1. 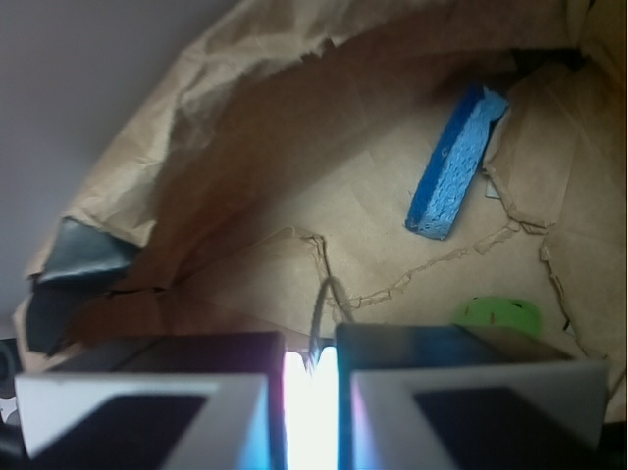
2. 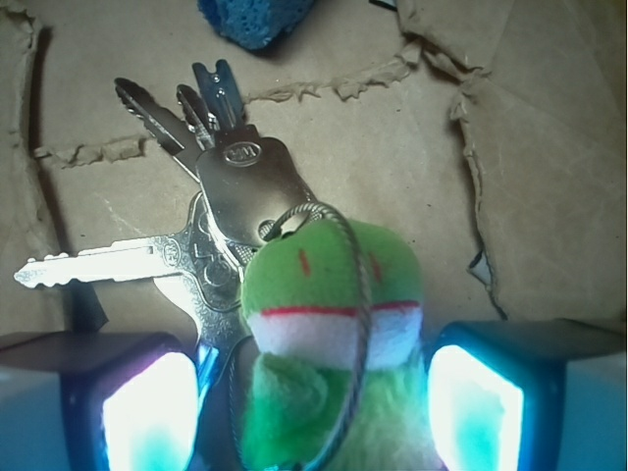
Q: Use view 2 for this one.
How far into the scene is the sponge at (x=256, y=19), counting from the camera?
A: 7.1 cm.
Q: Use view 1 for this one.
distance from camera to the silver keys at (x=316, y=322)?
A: 17.8 cm.
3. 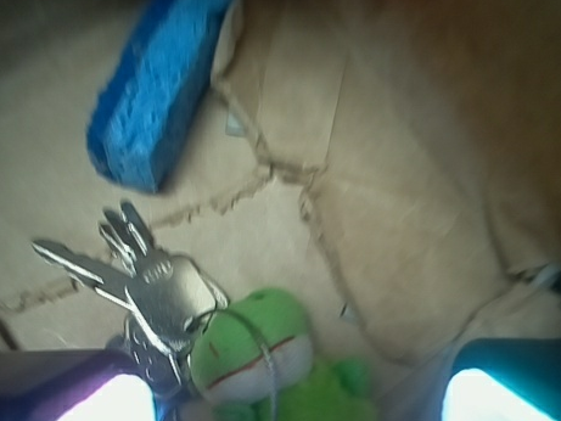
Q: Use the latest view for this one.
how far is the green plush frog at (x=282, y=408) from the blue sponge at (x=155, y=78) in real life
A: 10.0 cm.
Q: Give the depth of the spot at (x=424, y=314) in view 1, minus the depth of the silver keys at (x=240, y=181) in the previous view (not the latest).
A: 9.1 cm.
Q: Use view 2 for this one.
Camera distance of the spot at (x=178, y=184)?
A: 8.0 cm.
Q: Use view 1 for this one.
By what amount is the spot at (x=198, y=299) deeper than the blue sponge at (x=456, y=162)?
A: 5.1 cm.
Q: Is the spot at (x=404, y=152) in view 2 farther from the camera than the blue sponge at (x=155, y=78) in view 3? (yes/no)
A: No.
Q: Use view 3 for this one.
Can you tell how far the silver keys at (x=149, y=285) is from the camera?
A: 12.9 cm.
